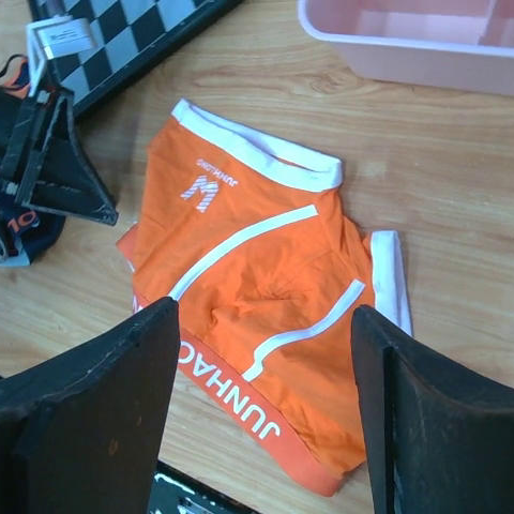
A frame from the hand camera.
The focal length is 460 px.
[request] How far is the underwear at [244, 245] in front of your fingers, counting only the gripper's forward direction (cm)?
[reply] Approx. 17 cm.
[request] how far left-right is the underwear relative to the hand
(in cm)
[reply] Something like 3 cm to the left.
